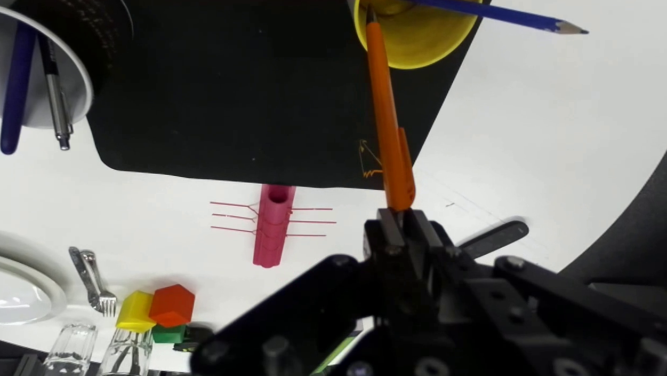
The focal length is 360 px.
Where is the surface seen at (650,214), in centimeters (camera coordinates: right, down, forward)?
(158.2, 13.2, 183.9)

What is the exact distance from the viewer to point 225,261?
1.924 ft

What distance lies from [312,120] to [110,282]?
464 millimetres

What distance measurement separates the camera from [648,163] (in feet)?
1.642

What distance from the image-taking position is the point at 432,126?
424 mm

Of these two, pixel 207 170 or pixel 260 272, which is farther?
pixel 260 272

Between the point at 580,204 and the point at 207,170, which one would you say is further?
the point at 580,204

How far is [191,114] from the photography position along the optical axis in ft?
1.252

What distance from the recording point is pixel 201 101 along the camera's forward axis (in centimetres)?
37.2

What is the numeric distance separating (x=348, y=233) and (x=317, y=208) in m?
0.078

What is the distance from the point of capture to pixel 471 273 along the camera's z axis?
0.370 ft

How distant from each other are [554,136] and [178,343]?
2.300 feet

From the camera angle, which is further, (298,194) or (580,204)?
(580,204)

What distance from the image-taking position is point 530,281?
112mm

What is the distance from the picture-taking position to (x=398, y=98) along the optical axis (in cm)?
39.1

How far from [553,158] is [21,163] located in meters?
0.645

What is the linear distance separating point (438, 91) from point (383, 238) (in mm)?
297

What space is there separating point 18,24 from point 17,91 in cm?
4.9

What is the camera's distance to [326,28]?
1.086 ft

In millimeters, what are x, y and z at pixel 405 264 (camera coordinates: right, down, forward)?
(22, 24, 113)

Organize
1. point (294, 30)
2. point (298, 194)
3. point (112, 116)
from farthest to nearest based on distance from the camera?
point (298, 194)
point (112, 116)
point (294, 30)

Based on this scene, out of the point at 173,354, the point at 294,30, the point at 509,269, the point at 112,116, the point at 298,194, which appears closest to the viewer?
the point at 509,269

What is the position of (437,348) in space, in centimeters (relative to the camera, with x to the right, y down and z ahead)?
(2.2, 3.4, 7.8)
